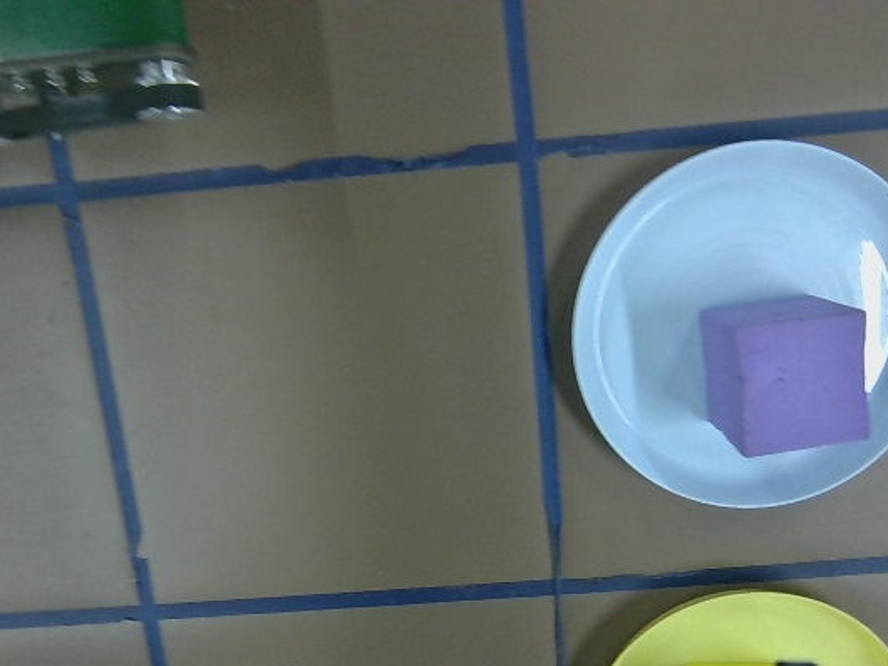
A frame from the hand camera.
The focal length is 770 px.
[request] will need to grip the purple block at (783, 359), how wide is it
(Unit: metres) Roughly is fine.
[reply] 0.08 m
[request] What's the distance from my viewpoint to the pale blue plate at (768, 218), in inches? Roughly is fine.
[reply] 16 in
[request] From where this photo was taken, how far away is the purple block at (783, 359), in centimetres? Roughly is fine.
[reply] 37 cm
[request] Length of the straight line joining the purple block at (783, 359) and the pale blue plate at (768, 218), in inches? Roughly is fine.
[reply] 3 in
